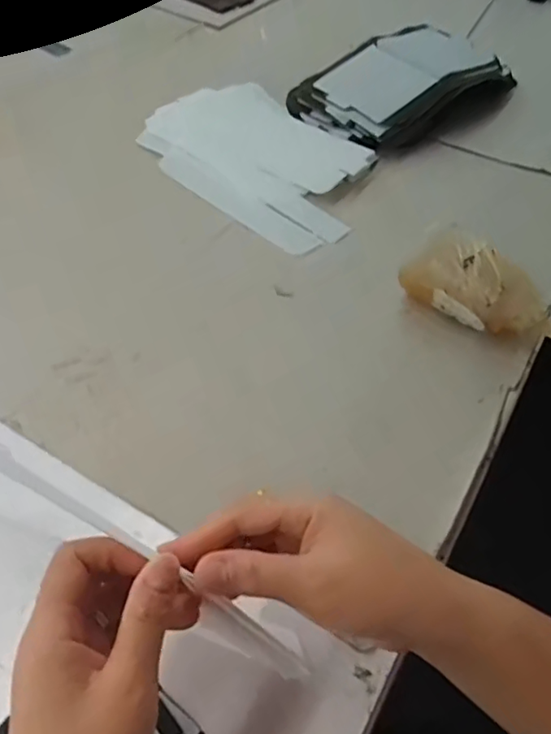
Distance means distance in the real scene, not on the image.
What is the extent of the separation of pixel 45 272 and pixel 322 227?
263 millimetres

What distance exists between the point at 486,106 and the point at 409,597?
2.232 ft

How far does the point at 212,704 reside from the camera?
0.975 ft

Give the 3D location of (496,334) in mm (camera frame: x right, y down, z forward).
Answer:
(178, -27, 449)

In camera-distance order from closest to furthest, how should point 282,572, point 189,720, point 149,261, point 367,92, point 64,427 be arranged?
point 282,572
point 189,720
point 64,427
point 149,261
point 367,92

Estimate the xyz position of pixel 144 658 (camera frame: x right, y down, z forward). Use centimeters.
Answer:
(-5.1, 11.2, 21.5)

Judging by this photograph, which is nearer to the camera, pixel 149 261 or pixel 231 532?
pixel 231 532

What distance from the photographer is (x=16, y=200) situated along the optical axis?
55.9cm

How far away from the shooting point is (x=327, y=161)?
0.599 meters

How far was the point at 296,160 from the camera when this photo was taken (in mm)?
609

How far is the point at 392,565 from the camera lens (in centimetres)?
24.9

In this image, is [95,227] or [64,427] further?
[95,227]

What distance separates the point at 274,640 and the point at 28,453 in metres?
0.212

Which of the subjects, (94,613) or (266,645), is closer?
(94,613)

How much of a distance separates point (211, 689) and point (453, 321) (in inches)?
12.62

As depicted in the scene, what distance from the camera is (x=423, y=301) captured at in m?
0.465

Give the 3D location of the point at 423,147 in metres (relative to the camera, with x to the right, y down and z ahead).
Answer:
(0.169, -0.252, 0.638)

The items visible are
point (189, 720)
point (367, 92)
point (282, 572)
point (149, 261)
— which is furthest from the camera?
point (367, 92)

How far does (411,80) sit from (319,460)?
481 mm

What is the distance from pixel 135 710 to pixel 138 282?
1.198ft

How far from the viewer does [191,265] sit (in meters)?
0.515

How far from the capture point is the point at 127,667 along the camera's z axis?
212mm

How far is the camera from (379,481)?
0.424 metres
